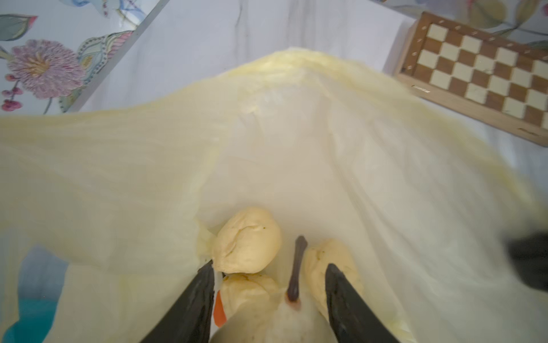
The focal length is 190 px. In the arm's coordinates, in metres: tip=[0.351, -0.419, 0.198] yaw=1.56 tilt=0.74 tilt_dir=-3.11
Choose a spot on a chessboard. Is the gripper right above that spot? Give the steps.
Chessboard: at (482, 74)
Spot straight below the gripper: (276, 247)
Error right in the picture ~ 0.312 m
Error up in the picture ~ 0.223 m
Picture right, in the arm's axes = (cos(yaw), sin(yaw)) = (cos(1.56), sin(1.56)) = (0.011, 1.000)
Picture up, in the arm's axes = (-sin(yaw), cos(yaw)) = (-1.000, 0.011)
Move = error right * picture right + error up * picture up = 0.312 * (0.011, 1.000) + 0.223 * (-1.000, 0.011) = (-0.220, 0.314) m
New position = tip + move = (0.351, -0.419) + (-0.220, 0.314) = (0.131, -0.105) m
Length of the move = sqrt((-0.220)**2 + 0.314**2) = 0.383 m
Lined up (within 0.02 m)? 0.383 >= 0.02, so no
